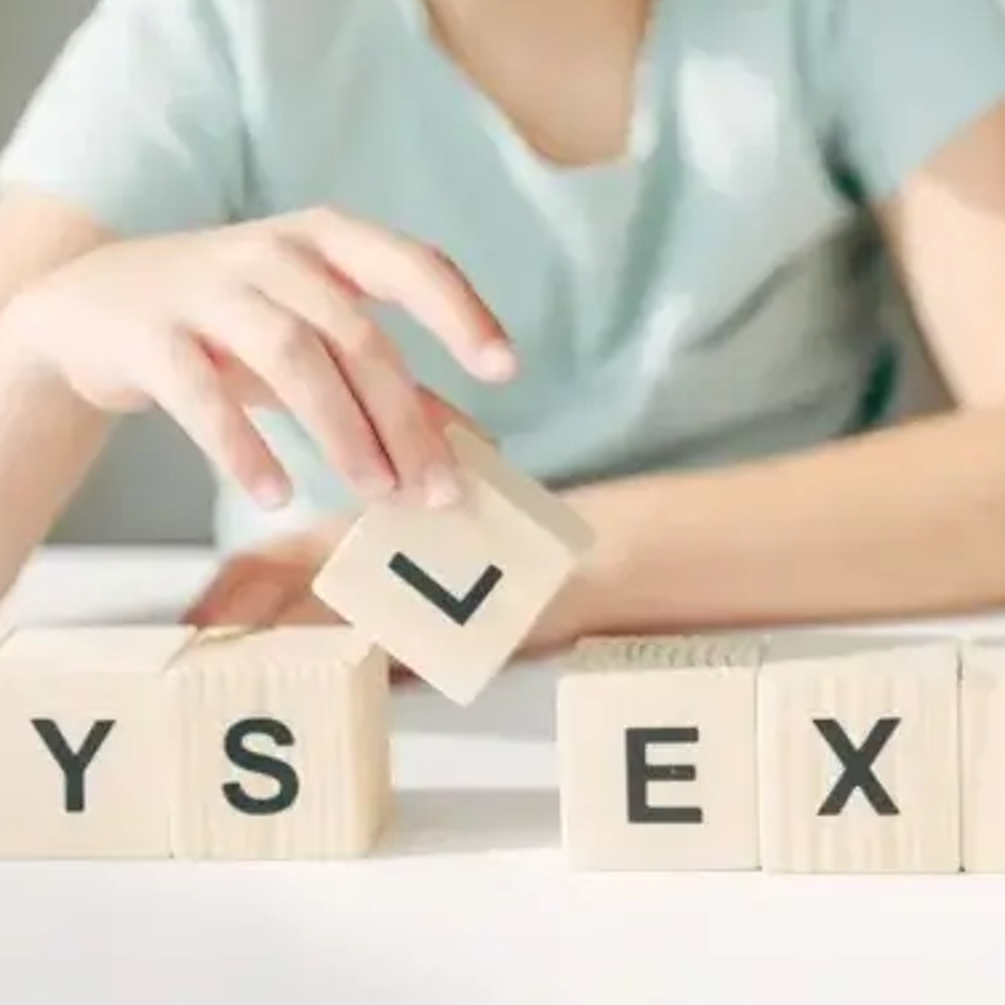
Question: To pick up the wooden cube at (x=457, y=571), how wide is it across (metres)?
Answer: 0.055 metres.

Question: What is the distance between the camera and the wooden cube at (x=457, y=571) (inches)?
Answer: 33.6 inches.

